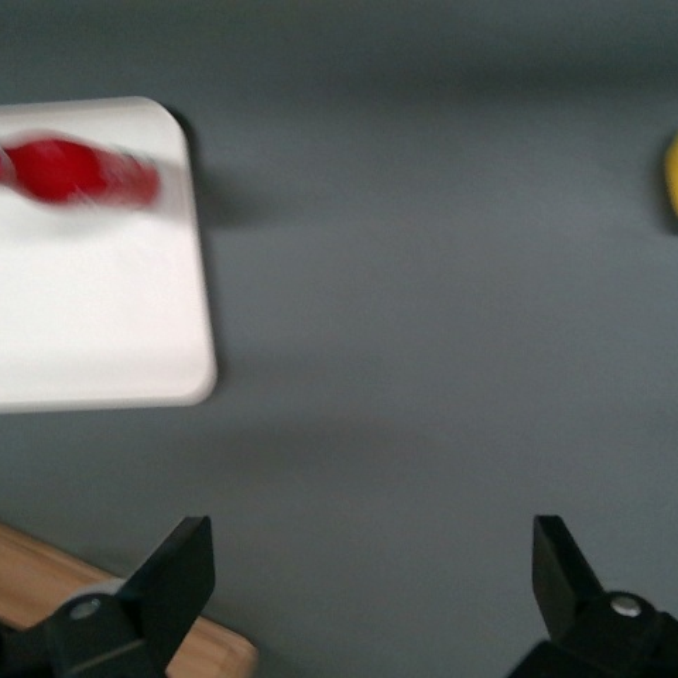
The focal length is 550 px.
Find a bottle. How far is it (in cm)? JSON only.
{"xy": [57, 170], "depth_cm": 33.4}
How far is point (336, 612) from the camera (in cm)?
55.4
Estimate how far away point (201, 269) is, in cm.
48.5
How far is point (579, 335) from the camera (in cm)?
48.9
